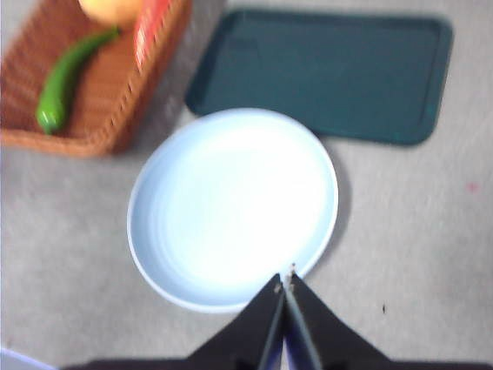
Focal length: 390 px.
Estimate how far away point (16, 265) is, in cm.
40.4
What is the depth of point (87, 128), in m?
0.448
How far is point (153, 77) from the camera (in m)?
0.428
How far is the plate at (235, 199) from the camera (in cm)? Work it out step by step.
Physical span ≈ 20.5 cm
Opposite edges: (133, 259), (328, 156)
Span in the image = √((328 − 133)² + (259 − 156)²) = 221 px
Depth = focal length × physical span / span in the image = 390 × 20.5 / 221 = 36.2 cm
